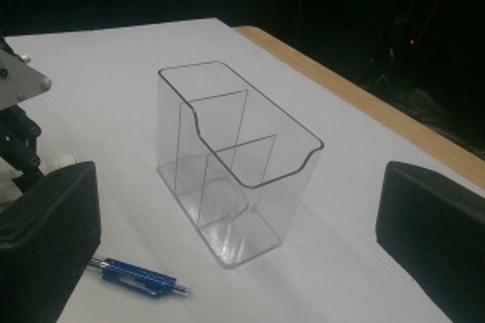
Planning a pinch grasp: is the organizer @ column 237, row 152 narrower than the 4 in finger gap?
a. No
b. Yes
a. No
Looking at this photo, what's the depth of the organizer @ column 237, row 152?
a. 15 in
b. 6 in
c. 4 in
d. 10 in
d. 10 in
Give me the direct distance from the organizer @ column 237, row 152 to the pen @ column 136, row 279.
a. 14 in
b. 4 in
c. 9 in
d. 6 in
b. 4 in
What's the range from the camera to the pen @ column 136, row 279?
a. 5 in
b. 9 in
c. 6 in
b. 9 in
